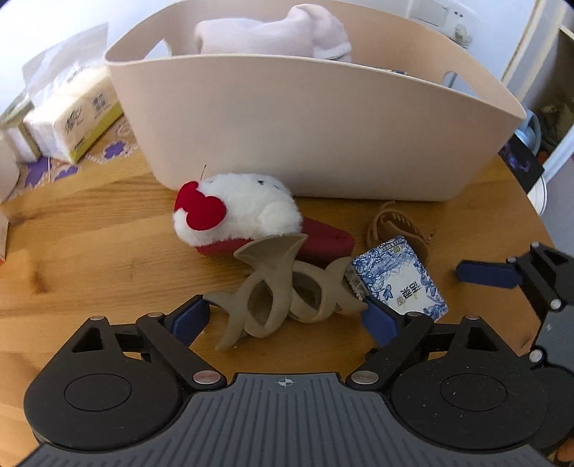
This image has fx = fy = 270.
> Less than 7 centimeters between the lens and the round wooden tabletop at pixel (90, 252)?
Nope.
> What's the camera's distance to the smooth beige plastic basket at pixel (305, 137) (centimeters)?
14.5 centimeters, roughly.
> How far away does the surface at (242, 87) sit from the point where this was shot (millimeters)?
It's roughly 111 millimeters from the lens.
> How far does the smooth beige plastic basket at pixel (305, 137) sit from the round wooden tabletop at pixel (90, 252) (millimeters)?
189 millimeters or so.
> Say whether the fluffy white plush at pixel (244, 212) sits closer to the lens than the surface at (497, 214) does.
Yep.
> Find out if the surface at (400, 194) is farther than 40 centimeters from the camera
Nope.
